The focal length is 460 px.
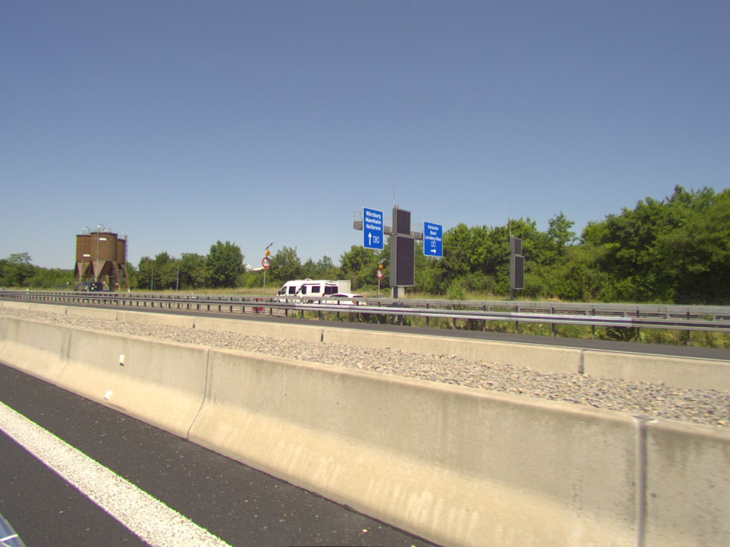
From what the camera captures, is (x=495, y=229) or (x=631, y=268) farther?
(x=495, y=229)

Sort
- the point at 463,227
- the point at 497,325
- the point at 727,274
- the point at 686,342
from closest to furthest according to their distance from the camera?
the point at 686,342
the point at 497,325
the point at 727,274
the point at 463,227

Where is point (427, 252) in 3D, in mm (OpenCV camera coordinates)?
(10639, -3426, 79004)

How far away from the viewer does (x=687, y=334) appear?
16858mm

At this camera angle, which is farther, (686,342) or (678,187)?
(678,187)

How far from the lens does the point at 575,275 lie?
50.9 metres

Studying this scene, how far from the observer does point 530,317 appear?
17.6 meters

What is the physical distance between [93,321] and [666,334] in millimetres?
18213

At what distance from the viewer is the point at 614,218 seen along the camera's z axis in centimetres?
4861

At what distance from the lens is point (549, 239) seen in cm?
5685

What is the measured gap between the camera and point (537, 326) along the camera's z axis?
65.1ft

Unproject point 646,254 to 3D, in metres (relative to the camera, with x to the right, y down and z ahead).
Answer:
(26.80, -1.80, 45.52)

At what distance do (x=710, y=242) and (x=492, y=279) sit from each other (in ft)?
79.7

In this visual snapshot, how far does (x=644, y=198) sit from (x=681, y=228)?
16.7 ft

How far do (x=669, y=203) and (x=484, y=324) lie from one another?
3812 cm

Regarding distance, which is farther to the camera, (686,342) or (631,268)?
(631,268)

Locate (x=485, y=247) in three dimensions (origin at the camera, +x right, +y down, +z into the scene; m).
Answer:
(15.89, -3.38, 61.52)

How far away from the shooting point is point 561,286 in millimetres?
52163

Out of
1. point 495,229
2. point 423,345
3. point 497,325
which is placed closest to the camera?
point 423,345

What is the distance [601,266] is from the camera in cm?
5055

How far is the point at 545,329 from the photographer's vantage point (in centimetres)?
1929

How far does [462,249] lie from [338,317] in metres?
43.7

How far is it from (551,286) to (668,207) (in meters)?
13.1
